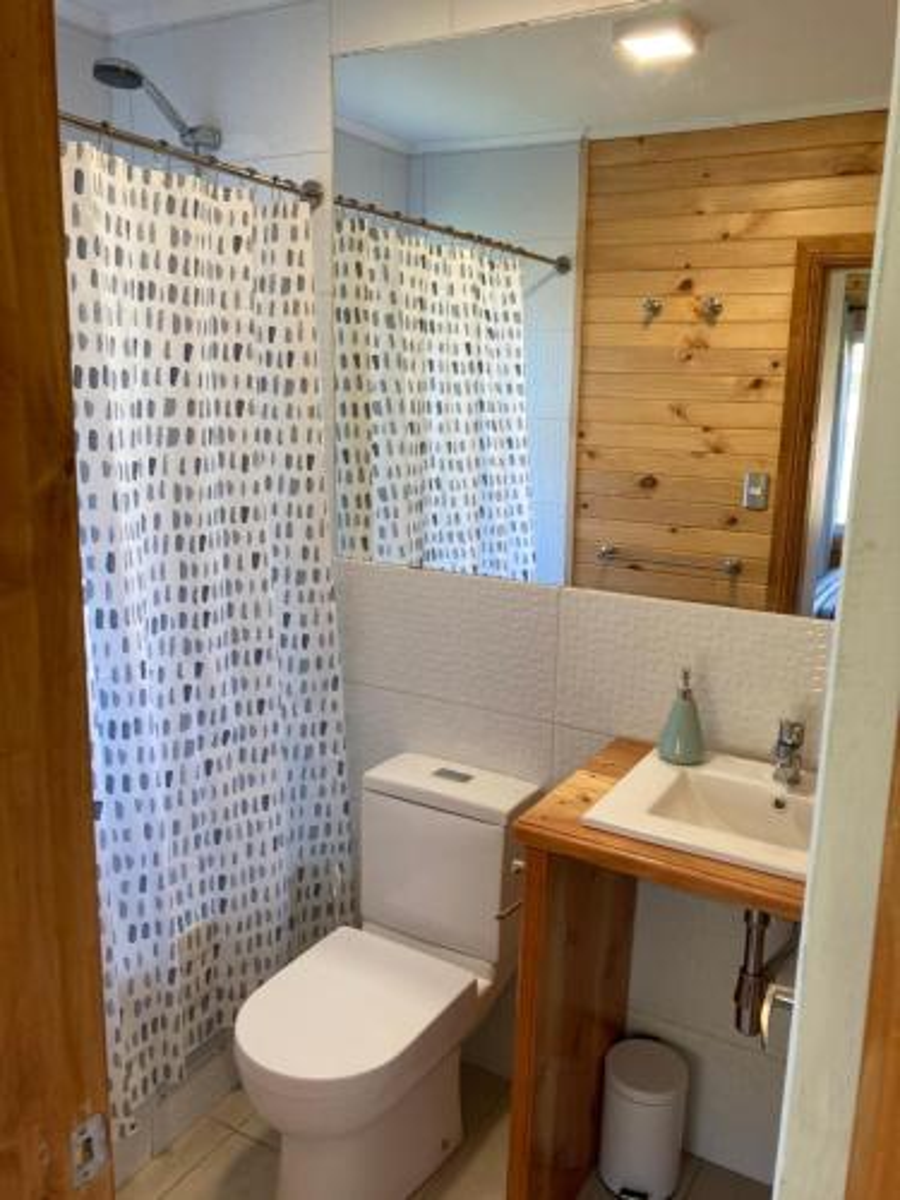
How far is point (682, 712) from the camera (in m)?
1.92
